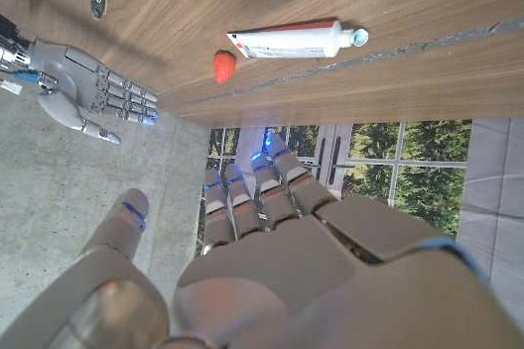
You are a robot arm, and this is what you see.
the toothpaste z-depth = 11.6 inches.
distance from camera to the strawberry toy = 15.7 inches.
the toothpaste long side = 7.3 inches.
